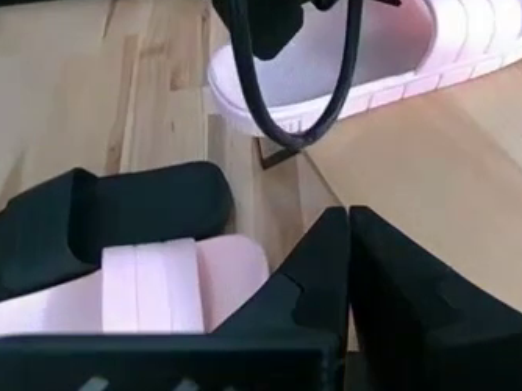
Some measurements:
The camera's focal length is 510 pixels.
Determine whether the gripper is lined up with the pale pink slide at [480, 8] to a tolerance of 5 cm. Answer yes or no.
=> no
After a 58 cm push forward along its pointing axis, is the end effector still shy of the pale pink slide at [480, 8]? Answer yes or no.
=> no
